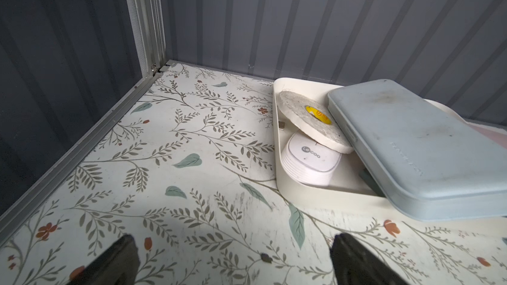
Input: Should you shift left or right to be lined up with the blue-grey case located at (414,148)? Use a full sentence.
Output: Relative to the gripper, the blue-grey case located at (414,148) is on the right.
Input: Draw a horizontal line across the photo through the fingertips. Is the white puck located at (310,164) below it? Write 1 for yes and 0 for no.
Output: 0.
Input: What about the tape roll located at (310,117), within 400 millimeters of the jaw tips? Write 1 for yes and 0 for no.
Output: 1
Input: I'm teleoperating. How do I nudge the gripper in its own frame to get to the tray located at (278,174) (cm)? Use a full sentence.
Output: Measured from the fingertips in gripper coordinates, the tray located at (278,174) lies 4.6 centimeters to the right, 4.2 centimeters down and 10.1 centimeters forward.
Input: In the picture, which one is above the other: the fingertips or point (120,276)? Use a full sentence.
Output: The fingertips appear above point (120,276) in the picture.
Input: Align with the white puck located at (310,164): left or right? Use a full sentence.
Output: To reach the white puck located at (310,164), the hand has to go right.
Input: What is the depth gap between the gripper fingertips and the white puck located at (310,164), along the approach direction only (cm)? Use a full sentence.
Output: Projected onto the approach axis, the distance from the fingertips to the white puck located at (310,164) comes to 10.6 centimeters.
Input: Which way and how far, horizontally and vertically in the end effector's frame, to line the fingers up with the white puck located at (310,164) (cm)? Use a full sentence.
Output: To center the white puck located at (310,164) on the tool axis, the gripper moves 7.9 centimeters to the right and 3.5 centimeters down.
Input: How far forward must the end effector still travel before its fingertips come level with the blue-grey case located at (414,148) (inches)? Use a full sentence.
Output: The axial distance from the jaws to the blue-grey case located at (414,148) is 3.4 inches.
